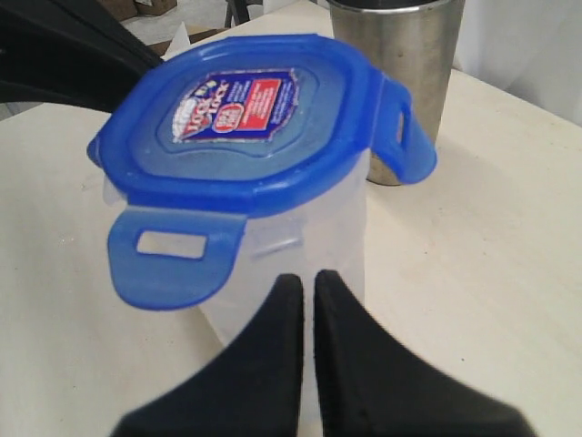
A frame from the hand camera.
> Compare the spot at (479, 30) with the spot at (33, 336): which one is closer to the camera?
A. the spot at (33, 336)
B. the spot at (479, 30)
A
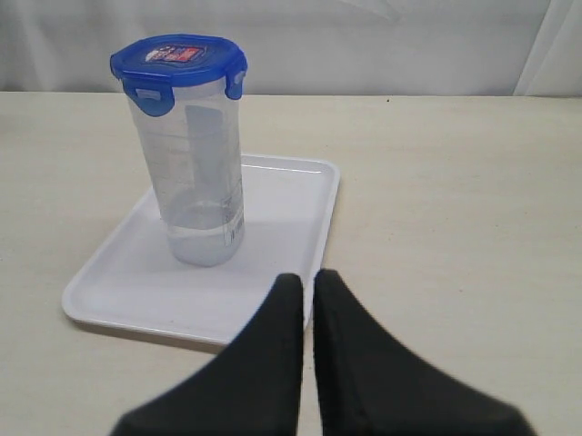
> Compare the spot at (427, 101) with the spot at (212, 236): which one is closer to the camera?
A. the spot at (427, 101)
B. the spot at (212, 236)
B
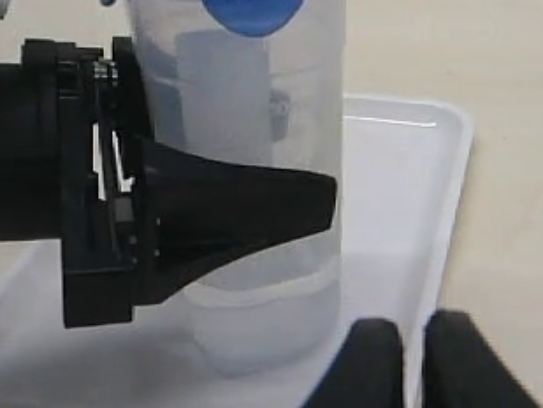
> Compare the spot at (28, 280) with the spot at (169, 44): which one is closer to the camera?
A. the spot at (169, 44)
B. the spot at (28, 280)
A
